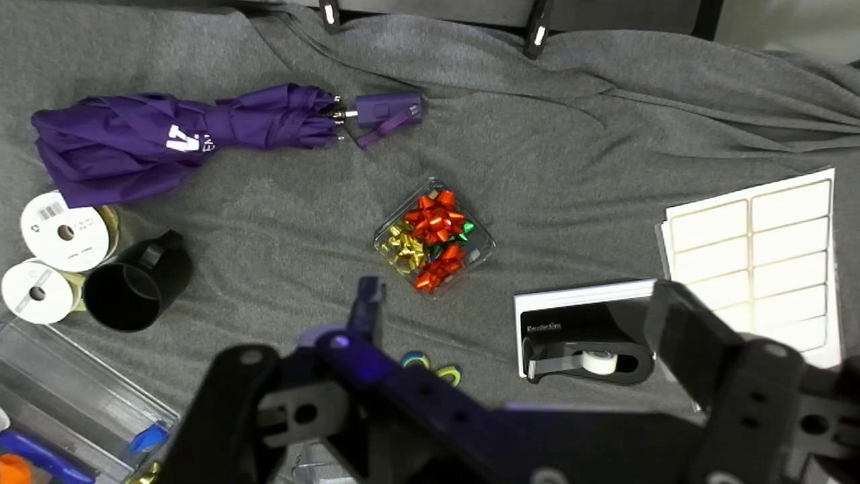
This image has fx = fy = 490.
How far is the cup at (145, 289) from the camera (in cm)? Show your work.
Physical span: about 8.4 cm
Edges: (122, 252), (160, 314)
Span in pixels = sqrt((160 - 122)^2 + (314 - 252)^2) = 73 px
Distance from the camera = focal length * physical span / span in pixels = 490 * 8.4 / 73 = 56.4 cm
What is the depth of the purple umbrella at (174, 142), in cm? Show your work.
Physical span: about 30.0 cm
Edges: (41, 156), (334, 127)
Span in pixels = sqrt((334 - 41)^2 + (156 - 127)^2) = 294 px
Distance from the camera = focal length * physical span / span in pixels = 490 * 30.0 / 294 = 50.0 cm
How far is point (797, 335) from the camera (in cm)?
71.0
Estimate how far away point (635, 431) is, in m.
0.091
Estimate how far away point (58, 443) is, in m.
0.676
